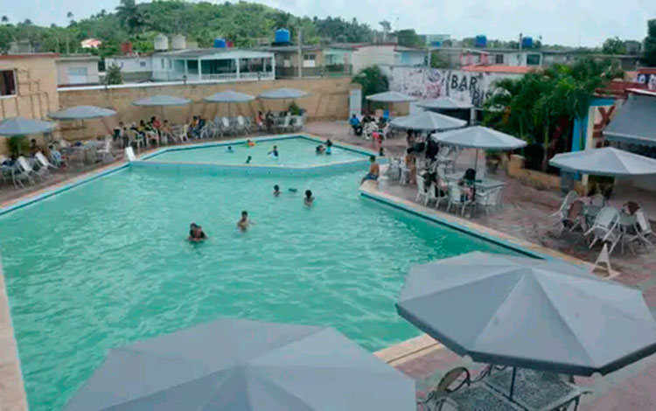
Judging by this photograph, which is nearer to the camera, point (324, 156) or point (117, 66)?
point (324, 156)

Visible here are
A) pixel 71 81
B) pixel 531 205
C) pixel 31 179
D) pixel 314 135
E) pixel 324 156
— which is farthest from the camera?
pixel 71 81

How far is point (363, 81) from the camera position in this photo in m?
30.9

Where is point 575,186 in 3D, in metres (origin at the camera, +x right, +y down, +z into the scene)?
(6.23, -0.47, 15.66)

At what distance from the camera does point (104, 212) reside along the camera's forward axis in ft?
51.8

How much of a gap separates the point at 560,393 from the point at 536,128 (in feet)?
41.9

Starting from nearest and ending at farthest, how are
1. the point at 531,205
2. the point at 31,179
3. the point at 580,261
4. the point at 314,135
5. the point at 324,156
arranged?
the point at 580,261 → the point at 531,205 → the point at 31,179 → the point at 324,156 → the point at 314,135

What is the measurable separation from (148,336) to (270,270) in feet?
9.85

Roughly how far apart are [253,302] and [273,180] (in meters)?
9.26

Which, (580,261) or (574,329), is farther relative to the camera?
(580,261)

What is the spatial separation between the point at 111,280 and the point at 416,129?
982 cm

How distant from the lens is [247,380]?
3.89 metres

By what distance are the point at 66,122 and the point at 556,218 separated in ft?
59.5

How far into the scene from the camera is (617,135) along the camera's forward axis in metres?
14.8

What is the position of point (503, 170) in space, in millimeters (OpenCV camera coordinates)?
(5272, -1039, 18672)

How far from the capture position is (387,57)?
37.0m

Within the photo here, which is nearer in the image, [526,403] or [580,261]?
[526,403]

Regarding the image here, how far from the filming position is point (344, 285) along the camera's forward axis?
10906mm

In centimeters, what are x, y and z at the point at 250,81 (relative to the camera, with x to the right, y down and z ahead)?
(-352, -563, 2823)

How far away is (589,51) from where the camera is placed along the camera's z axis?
44312mm

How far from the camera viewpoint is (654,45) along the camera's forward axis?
124ft

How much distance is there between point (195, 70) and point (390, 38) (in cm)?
3209

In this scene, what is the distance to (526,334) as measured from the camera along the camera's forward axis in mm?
5305
